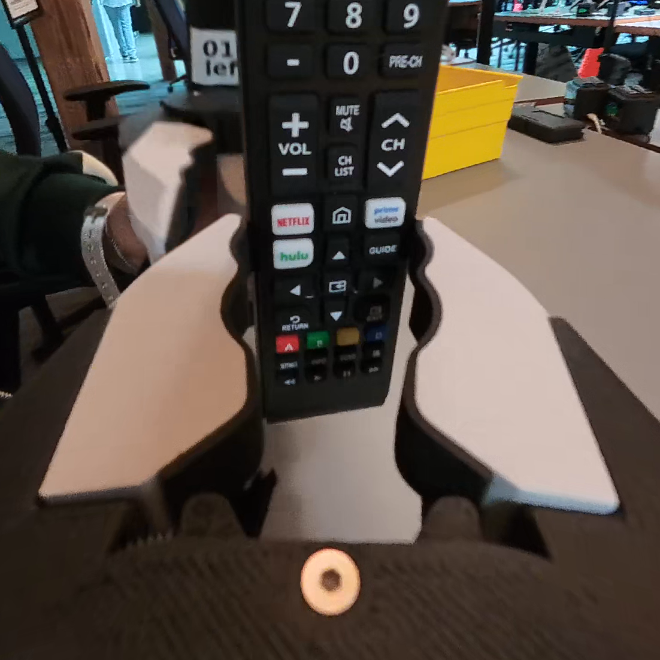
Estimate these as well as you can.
Question: I need to know: is the black TV remote near (349, 15) over 20 centimetres from the camera? Yes or no?
Answer: no

Question: Figure out whether the point at (27, 441) or the point at (268, 219) is nearer the camera.
Answer: the point at (27, 441)

Question: how much further is the point at (144, 113) than the point at (7, 405) from the cam
A rough figure will do.
Answer: 13 centimetres

Question: Which is closer to the camera if you compare the point at (568, 584) and the point at (642, 9)?
Answer: the point at (568, 584)

